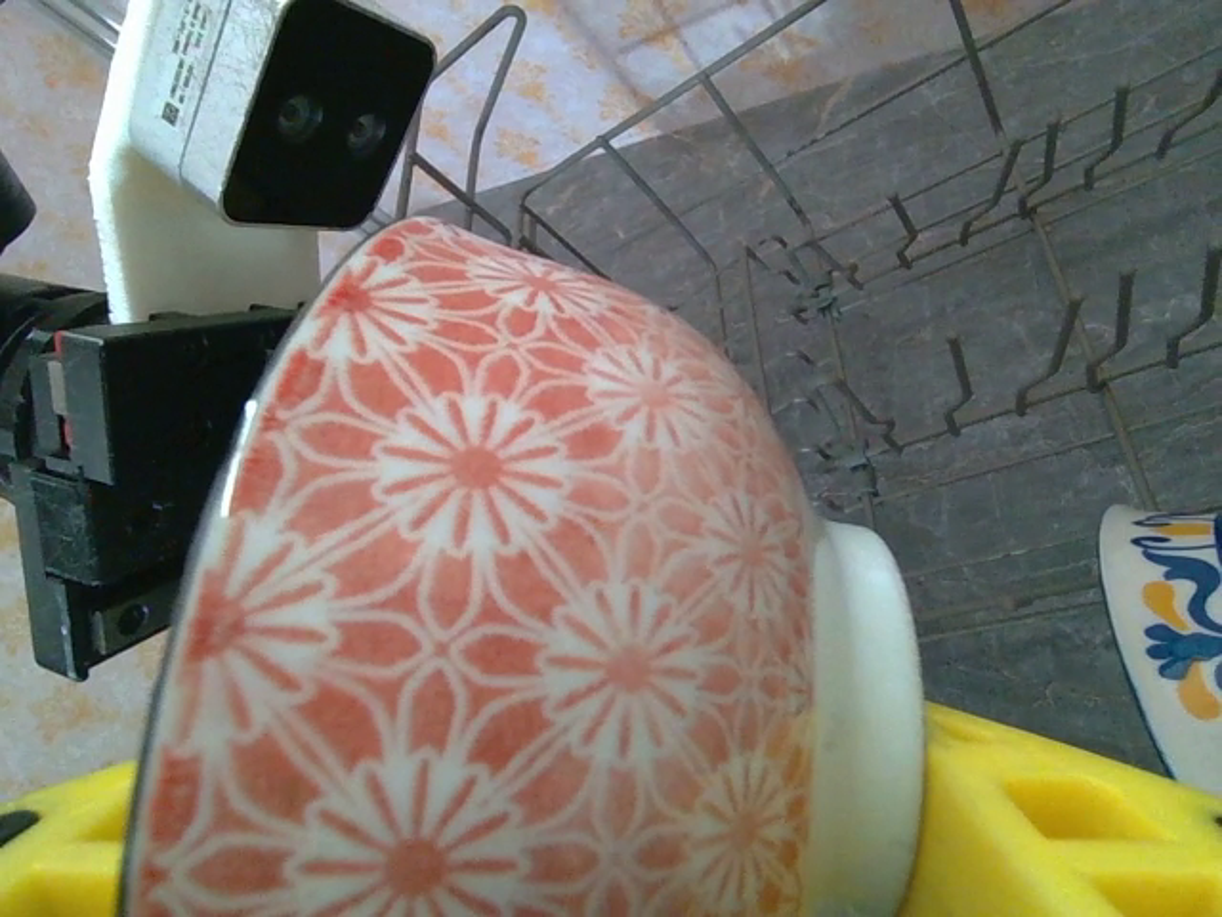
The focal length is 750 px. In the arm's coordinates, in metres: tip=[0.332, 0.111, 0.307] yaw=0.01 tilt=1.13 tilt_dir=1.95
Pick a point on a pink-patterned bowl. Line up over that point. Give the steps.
Pink-patterned bowl: pixel (527, 644)
Going straight down, the gripper lands at: (621, 733)
Gap right in the image ≈ 0.018 m, after correcting for the viewing angle (in raw pixels, the point is left of the landing spot)
Gap up in the image ≈ -0.001 m
Image right, in the arm's axes = (cos(yaw), sin(yaw)) = (cos(0.01), sin(0.01)) = (1.000, 0.010)
Image up, in the arm's axes = (-sin(yaw), cos(yaw)) = (-0.010, 1.000)
Move = gap right · image right + gap up · image up = 0.018 · (1.000, 0.010) + (-0.001) · (-0.010, 1.000) = (0.018, -0.001) m
Target = tip + move = (0.332, 0.111) + (0.018, -0.001) = (0.350, 0.110) m
Length of the move = √(0.018² + (-0.001)²) = 0.018 m
Lined up before moving (within 0.02 m)? 0.018 < 0.02, so yes
